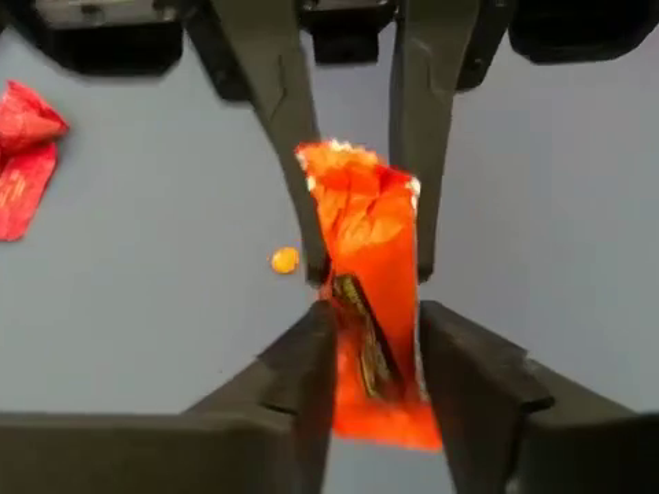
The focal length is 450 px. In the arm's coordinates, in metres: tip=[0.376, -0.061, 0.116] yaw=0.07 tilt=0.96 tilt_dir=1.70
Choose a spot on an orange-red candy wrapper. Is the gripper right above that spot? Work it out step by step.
Orange-red candy wrapper: at (364, 192)
Where the gripper would land: (377, 329)
Offset right in the image ≈ -0.002 m
Offset up in the image ≈ 0.018 m
Image right, in the arm's axes = (cos(yaw), sin(yaw)) = (cos(0.07), sin(0.07)) = (0.998, 0.070)
Image up, in the arm's axes = (-sin(yaw), cos(yaw)) = (-0.070, 0.998)
Move = offset right × image right + offset up × image up = -0.002 × (0.998, 0.070) + 0.018 × (-0.070, 0.998) = (-0.003, 0.018) m
New position = tip + move = (0.376, -0.061) + (-0.003, 0.018) = (0.373, -0.043) m
Distance to move = √((-0.003)² + 0.018²) = 0.018 m
Lined up (within 0.02 m)? 0.018 < 0.02, so yes
